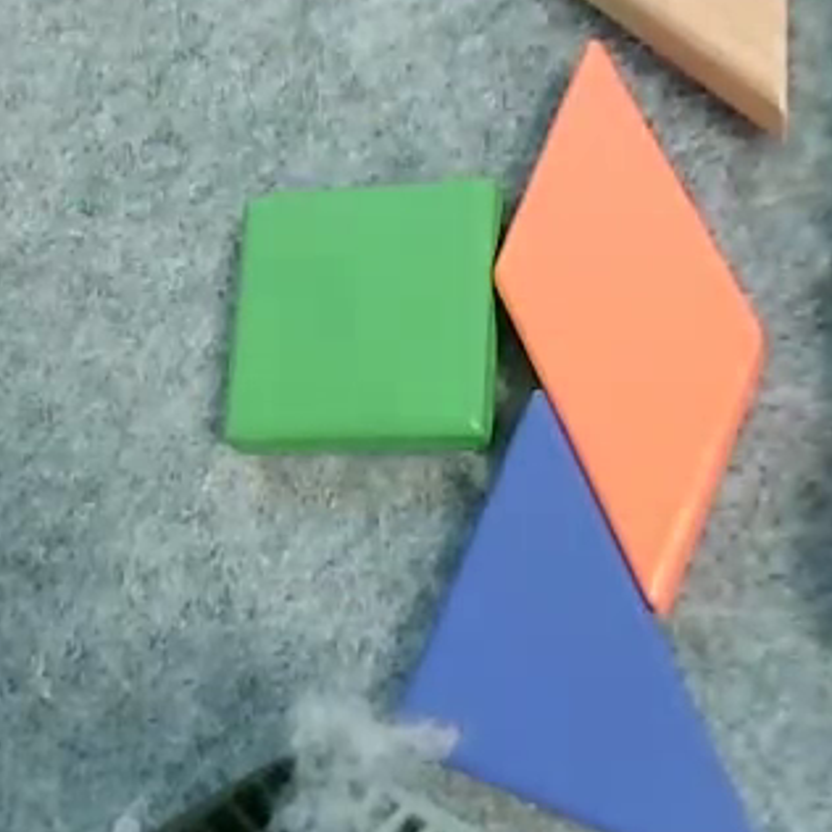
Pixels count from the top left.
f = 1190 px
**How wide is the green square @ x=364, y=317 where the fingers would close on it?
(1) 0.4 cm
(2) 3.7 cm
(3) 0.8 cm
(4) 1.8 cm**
2

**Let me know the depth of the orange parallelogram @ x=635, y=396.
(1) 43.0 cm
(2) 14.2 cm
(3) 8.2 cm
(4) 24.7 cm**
2

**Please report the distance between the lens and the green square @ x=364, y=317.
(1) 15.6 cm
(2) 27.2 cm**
1

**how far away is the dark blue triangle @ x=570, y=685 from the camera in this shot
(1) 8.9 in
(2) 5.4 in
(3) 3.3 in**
2

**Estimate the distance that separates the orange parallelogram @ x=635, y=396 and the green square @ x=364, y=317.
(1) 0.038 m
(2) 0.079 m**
1

